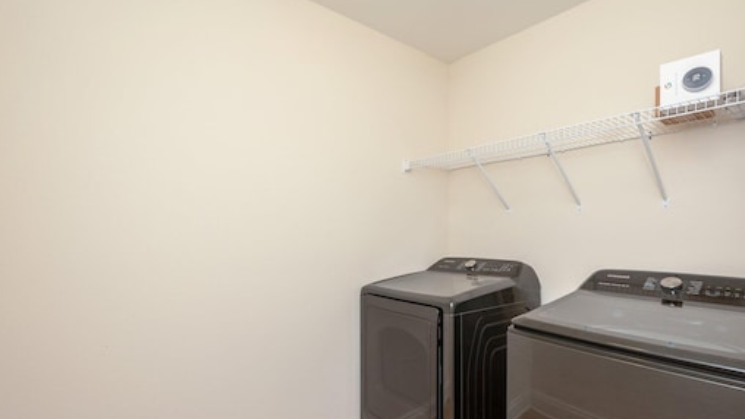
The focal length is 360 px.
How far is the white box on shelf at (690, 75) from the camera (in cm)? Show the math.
Endpoints: (658, 85), (721, 72)
Actual size ~ 24.7 cm
Size in the image = sqrt((721 - 658)**2 + (85 - 72)**2) = 64 px
Depth = focal length * actual size / size in the image = 360 * 24.7 / 64 = 138.9 cm
